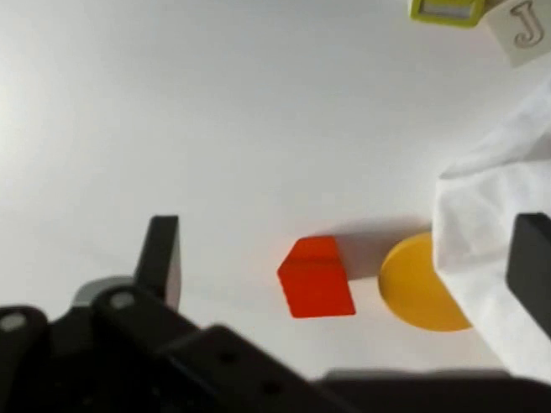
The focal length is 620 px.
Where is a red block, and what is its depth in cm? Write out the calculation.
Location: (312, 273)
Opposite edges: (302, 238), (322, 315)
Span in pixels = √((322 - 302)² + (315 - 238)²) = 80 px
Actual span ≈ 4.9 cm
Distance from the camera = focal length × actual span / span in pixels = 620 × 4.9 / 80 = 38.0 cm
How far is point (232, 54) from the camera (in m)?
0.339
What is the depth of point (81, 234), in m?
0.440
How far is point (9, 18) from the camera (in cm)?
35.8
